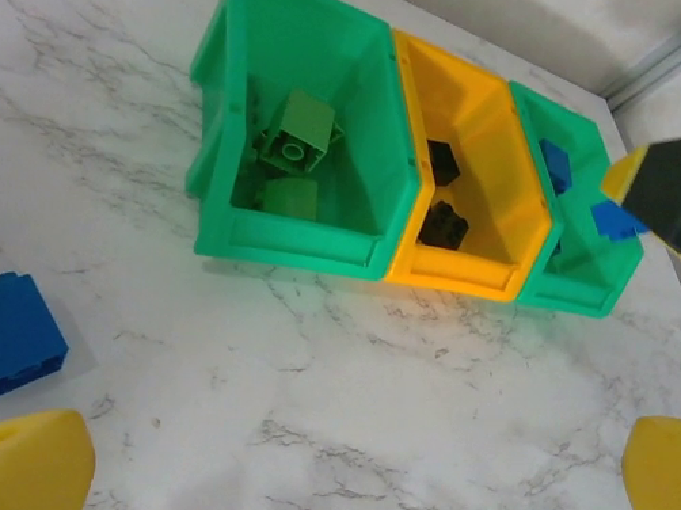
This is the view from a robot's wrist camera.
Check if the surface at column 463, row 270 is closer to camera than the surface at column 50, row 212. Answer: nope
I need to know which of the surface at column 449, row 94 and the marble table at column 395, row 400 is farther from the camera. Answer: the surface at column 449, row 94
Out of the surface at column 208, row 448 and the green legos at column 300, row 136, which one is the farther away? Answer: the green legos at column 300, row 136
